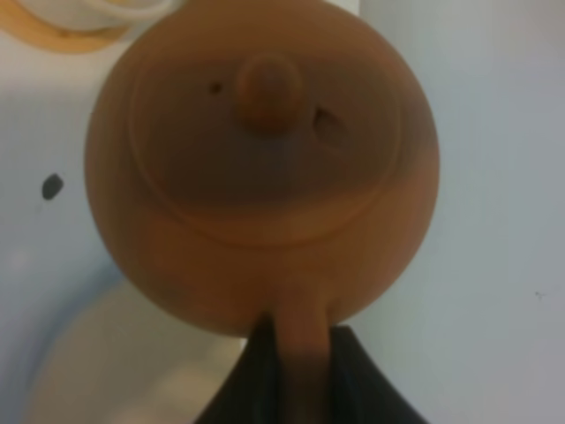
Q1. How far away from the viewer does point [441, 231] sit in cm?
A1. 34.9

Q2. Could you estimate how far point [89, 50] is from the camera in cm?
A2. 20.6

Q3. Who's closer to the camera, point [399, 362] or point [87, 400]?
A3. point [87, 400]

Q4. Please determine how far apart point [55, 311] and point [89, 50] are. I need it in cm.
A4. 9.9

